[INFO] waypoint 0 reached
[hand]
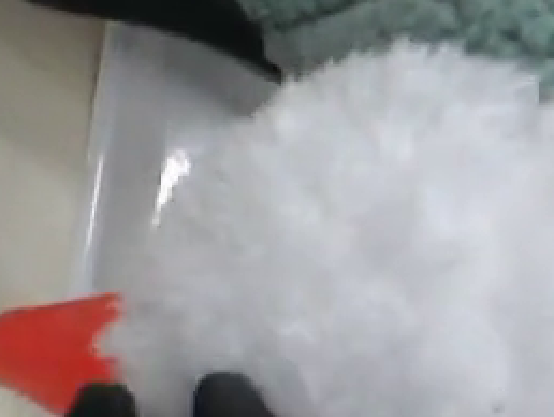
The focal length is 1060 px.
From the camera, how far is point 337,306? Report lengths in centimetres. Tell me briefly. Point 337,306 lies at roughly 12.4 cm from the camera.
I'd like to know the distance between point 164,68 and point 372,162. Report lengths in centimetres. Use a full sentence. A string stretched from point 164,68 to point 372,162 would measure 16.5 cm.
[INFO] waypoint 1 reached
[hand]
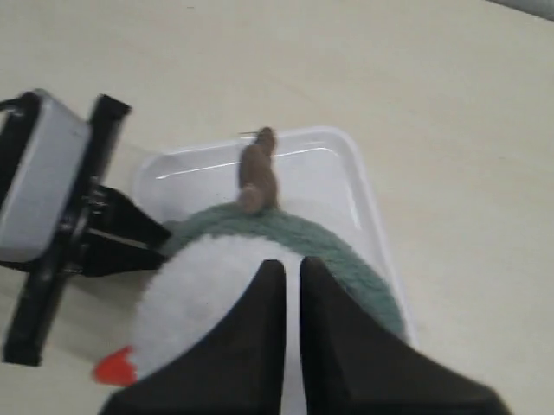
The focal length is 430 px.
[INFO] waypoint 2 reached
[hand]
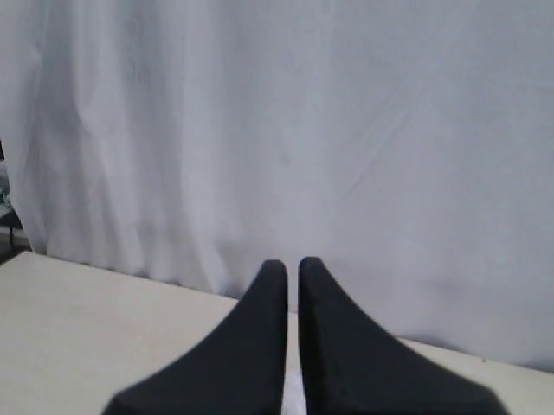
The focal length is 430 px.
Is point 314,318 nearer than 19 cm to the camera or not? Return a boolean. True
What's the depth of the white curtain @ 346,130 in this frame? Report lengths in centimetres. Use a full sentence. Measured from the camera, the white curtain @ 346,130 is 65.1 cm away.
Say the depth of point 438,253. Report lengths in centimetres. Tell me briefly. From the lens, point 438,253 is about 68.8 cm away.
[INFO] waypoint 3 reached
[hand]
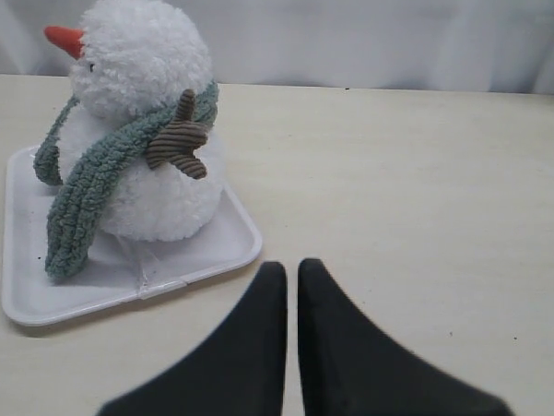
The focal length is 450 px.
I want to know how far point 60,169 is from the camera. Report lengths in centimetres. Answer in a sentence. The distance from the camera to point 60,169 comes out to 35.2 cm.
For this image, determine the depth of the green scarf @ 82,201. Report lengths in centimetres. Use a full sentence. The range from the camera to the green scarf @ 82,201 is 31.5 cm.
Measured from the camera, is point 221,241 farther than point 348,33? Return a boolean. False
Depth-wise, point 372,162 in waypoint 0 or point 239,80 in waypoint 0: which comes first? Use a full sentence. In the depth comparison of point 372,162 in waypoint 0 and point 239,80 in waypoint 0, the closer one is point 372,162 in waypoint 0.
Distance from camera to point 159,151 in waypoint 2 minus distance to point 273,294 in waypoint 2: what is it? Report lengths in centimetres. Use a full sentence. Along the optical axis, point 159,151 in waypoint 2 lies beyond point 273,294 in waypoint 2 by 66.5 cm.
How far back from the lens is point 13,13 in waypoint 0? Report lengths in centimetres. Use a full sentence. In camera coordinates, point 13,13 in waypoint 0 has a depth of 28.2 cm.
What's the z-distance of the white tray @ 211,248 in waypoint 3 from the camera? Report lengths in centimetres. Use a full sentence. The distance from the camera to the white tray @ 211,248 in waypoint 3 is 39.8 cm.
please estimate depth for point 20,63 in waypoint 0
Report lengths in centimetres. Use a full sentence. Relative to the camera, point 20,63 in waypoint 0 sits at a depth of 28.2 cm.
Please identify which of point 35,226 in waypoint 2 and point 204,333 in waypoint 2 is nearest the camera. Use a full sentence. Between point 204,333 in waypoint 2 and point 35,226 in waypoint 2, the nearer to the camera turns out to be point 204,333 in waypoint 2.
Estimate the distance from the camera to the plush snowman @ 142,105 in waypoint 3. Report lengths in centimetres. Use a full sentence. The distance from the camera to the plush snowman @ 142,105 in waypoint 3 is 29.9 cm.
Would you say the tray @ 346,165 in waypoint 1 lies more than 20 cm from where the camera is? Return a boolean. True
